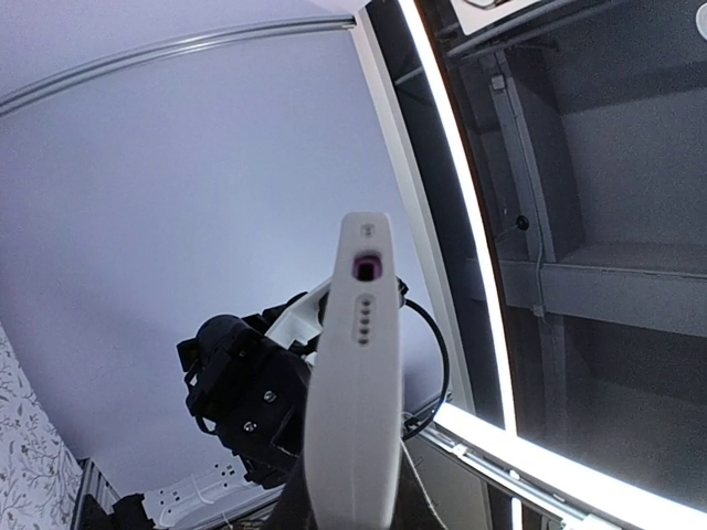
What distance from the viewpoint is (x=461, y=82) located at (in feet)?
8.619

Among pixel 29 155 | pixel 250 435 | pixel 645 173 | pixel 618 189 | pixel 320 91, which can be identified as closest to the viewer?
pixel 250 435

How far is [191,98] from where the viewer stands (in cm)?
67.2

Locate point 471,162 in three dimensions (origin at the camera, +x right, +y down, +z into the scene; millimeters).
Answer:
(706, -564, 2072)

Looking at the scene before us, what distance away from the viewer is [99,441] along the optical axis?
61.5 centimetres

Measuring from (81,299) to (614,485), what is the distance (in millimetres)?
1003

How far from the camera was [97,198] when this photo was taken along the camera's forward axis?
0.602 metres

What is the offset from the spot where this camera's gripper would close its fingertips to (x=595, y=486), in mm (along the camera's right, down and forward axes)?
(408, 324, 361)

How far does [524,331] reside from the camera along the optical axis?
2684 millimetres

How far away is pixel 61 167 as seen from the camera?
55.9 cm

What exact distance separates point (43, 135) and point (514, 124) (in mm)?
2398

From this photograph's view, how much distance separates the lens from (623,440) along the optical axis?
2401mm

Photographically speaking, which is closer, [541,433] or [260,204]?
[260,204]

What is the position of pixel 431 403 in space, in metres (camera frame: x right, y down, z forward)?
(0.232, 0.410, 1.006)

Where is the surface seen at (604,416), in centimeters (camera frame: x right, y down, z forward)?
(219.7, 135.4, 254.6)

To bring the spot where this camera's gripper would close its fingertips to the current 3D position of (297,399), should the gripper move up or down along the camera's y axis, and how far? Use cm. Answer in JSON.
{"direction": "down", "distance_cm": 2.5}

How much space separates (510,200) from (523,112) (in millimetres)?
785

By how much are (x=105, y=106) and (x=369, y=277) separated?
0.760 metres

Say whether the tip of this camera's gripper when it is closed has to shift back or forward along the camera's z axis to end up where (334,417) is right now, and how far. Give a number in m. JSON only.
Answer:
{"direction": "back", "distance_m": 0.031}

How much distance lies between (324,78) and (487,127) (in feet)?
7.232

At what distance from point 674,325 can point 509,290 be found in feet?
4.057

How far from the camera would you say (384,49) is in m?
2.571

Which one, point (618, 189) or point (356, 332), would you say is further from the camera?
point (618, 189)

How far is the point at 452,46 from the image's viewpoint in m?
2.014

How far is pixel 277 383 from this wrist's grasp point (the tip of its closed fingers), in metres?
0.117

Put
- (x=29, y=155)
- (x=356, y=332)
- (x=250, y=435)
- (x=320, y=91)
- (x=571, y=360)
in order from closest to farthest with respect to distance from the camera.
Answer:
(x=356, y=332) < (x=250, y=435) < (x=29, y=155) < (x=320, y=91) < (x=571, y=360)

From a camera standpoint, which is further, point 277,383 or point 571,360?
point 571,360
